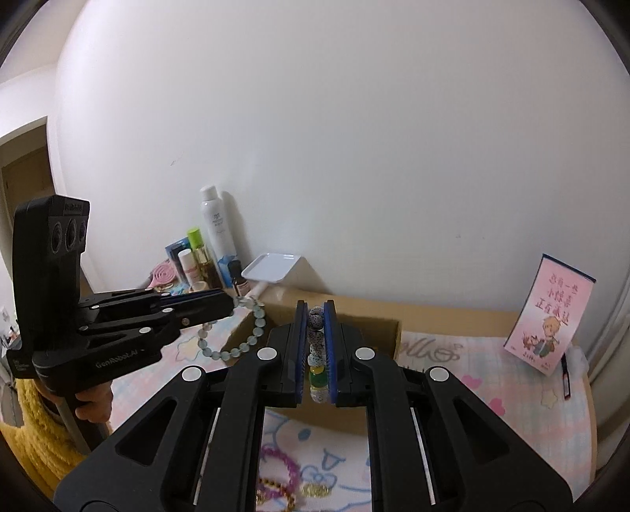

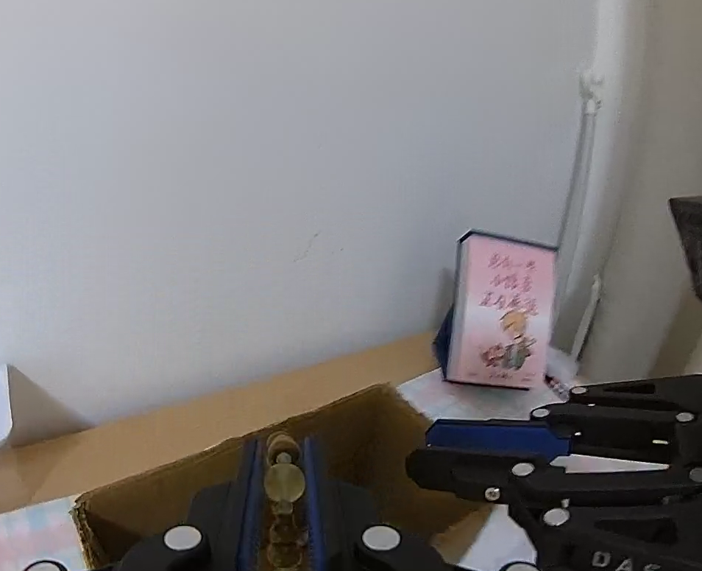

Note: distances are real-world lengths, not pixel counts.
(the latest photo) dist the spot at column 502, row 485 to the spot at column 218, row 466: 5.2 inches
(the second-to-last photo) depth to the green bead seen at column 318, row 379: 4.8 inches
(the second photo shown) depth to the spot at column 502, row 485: 5.2 inches
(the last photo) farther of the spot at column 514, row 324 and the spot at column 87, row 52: the spot at column 514, row 324
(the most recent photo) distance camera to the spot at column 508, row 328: 17.4 inches
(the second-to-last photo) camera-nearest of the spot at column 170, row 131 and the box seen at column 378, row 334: the box seen at column 378, row 334
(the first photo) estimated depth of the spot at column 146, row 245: 28.2 inches
